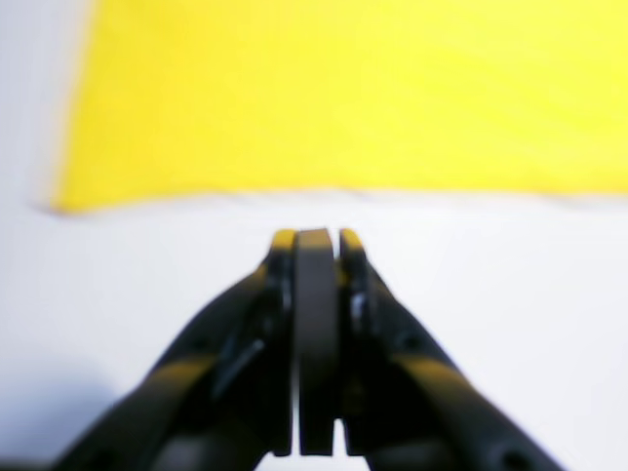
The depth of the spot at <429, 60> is 28.8 cm.
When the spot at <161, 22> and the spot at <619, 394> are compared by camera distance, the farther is the spot at <161, 22>.
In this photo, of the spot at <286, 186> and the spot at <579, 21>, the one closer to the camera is the spot at <286, 186>.
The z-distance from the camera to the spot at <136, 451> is 6.2 cm.
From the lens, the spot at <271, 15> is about 29.5 cm away.
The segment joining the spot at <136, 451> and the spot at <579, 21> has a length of 34.1 cm.
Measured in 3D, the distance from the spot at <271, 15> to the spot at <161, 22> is 5.8 cm.
